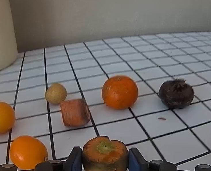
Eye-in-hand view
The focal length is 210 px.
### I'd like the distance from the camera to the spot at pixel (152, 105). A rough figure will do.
approximately 10 in

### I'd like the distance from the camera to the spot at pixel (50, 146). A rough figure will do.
approximately 8 in

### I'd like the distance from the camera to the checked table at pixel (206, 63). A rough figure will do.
approximately 15 in

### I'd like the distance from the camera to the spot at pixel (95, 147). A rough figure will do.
approximately 6 in

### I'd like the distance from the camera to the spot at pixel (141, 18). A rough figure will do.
approximately 22 in

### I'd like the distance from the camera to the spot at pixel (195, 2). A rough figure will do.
approximately 23 in

